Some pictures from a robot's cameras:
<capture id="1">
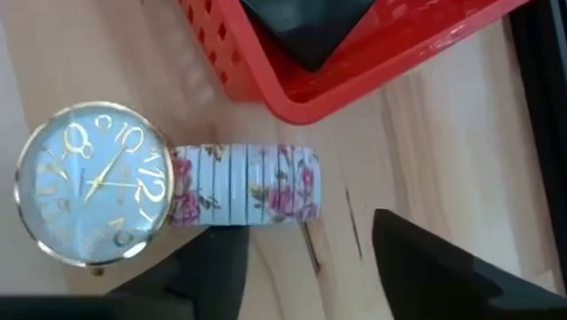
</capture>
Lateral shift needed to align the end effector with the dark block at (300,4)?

left: 0.003 metres

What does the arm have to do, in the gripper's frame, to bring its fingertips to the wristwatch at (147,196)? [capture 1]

left: 0.043 metres / up: 0.016 metres / back: 0.014 metres

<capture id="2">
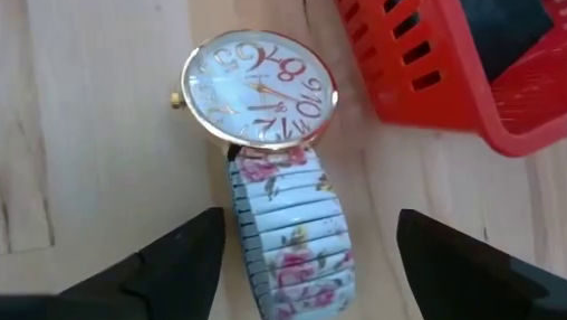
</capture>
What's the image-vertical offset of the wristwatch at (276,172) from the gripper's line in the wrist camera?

up: 0.023 metres

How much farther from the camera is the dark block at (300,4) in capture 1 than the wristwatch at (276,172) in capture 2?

0.027 metres

